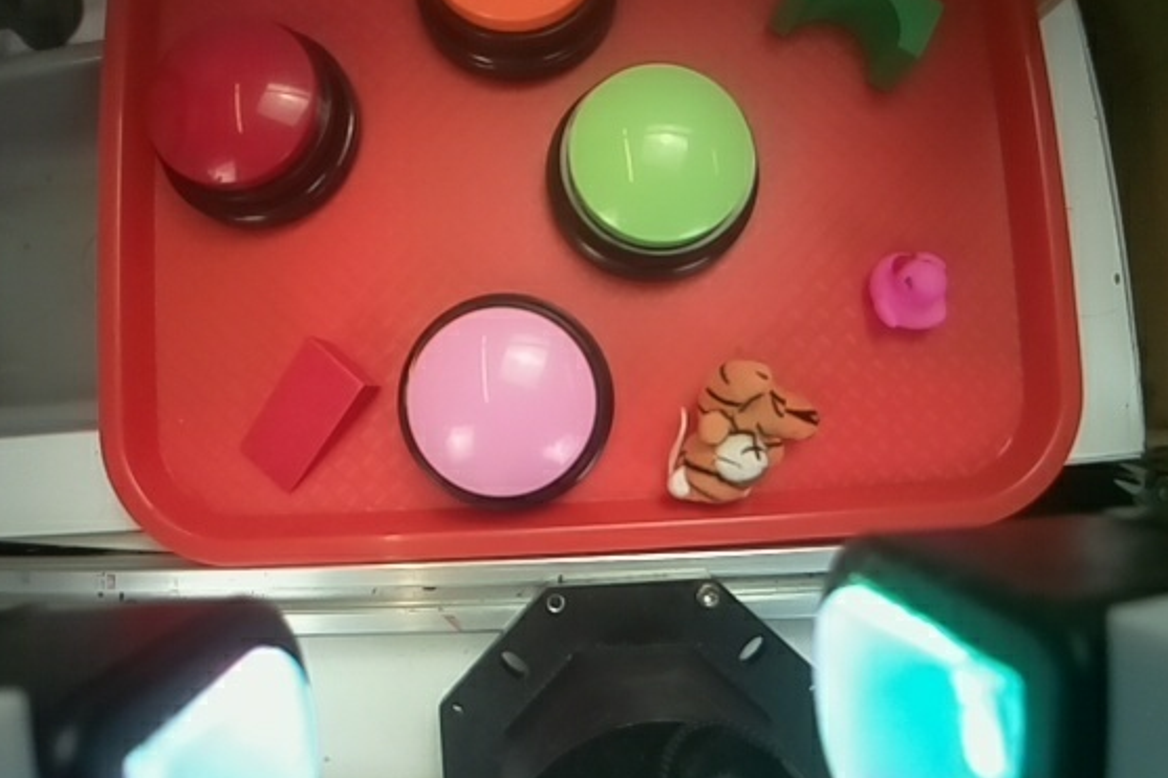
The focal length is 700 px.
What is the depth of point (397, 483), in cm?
31.3
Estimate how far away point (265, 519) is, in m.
0.31
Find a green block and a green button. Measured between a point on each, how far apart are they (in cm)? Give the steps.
Green block: pixel (860, 7), depth ≈ 30.8 cm
Green button: pixel (657, 164), depth ≈ 28.2 cm
Gap across the image ≈ 13.0 cm
Depth gap = 30.8 − 28.2 = 2.6 cm
Distance = √(gap across the image² + depth gap²) = √(13.0² + 2.6²) = 13.3 cm
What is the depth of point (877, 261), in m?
0.31
